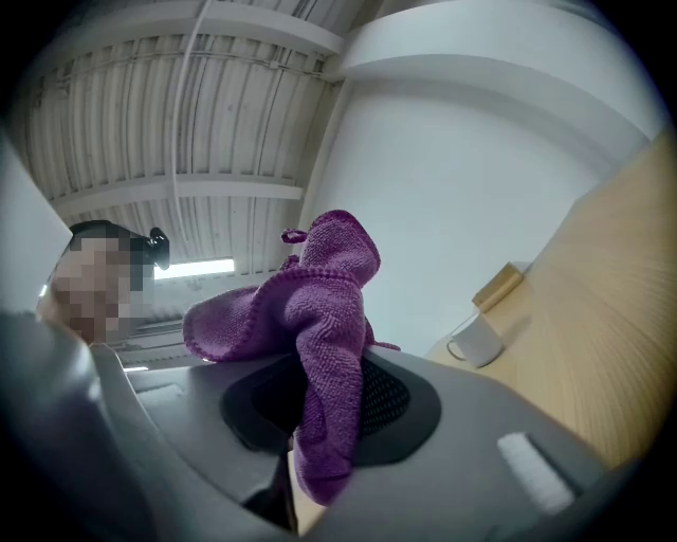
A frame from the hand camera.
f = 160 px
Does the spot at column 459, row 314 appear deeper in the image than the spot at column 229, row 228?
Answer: no
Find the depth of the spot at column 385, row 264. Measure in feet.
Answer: 3.6 ft
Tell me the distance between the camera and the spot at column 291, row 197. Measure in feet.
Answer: 5.5 ft
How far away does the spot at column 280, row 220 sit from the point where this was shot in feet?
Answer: 7.0 ft
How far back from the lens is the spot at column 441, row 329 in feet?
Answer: 2.6 ft
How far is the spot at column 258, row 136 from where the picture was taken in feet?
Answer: 4.2 ft
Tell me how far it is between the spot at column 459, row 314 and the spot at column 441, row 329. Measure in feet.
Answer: 0.5 ft
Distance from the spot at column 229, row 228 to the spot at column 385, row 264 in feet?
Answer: 6.3 ft
